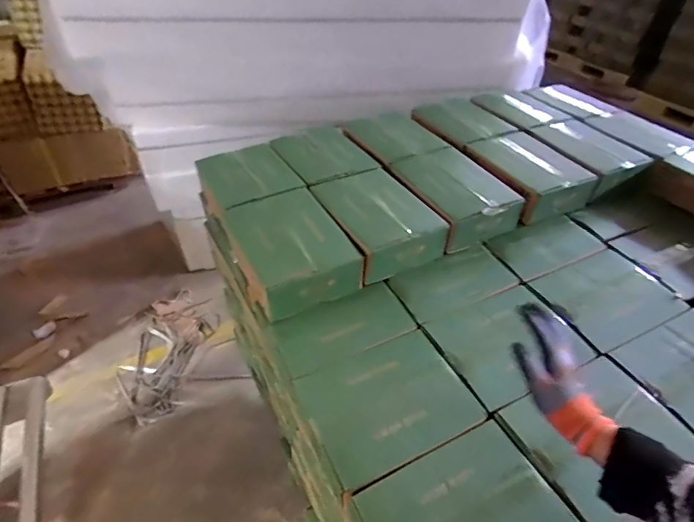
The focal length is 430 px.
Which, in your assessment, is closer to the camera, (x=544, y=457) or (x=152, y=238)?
(x=544, y=457)

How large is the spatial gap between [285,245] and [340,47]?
1188mm

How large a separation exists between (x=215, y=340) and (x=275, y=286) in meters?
1.109

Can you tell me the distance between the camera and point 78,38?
1348mm

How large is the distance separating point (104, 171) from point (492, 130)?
2013mm

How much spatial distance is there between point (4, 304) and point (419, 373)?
187.8 centimetres

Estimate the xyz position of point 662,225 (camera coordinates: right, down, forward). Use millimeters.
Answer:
(734, -83, 1005)

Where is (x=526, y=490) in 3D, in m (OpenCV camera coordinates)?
(0.247, 0.314, 0.592)

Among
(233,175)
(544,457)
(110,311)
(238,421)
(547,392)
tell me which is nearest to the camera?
(547,392)

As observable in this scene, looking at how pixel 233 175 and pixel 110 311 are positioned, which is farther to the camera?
pixel 110 311

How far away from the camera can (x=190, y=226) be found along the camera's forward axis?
1839 mm

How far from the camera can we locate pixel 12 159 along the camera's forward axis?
81.67 inches

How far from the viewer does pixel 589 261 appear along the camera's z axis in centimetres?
91.9

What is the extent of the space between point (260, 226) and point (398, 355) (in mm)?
345

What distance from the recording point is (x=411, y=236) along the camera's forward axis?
0.825 m

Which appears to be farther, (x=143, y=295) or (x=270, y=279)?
(x=143, y=295)

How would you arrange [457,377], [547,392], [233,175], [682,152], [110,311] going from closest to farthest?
[547,392], [457,377], [233,175], [682,152], [110,311]

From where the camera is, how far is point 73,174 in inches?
87.92

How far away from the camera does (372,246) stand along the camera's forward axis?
0.802 meters

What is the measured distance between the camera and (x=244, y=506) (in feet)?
4.033

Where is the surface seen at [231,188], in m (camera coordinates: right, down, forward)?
(-0.253, -0.158, 0.947)

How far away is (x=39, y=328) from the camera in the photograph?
1.724m

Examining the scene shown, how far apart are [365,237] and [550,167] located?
0.536 m
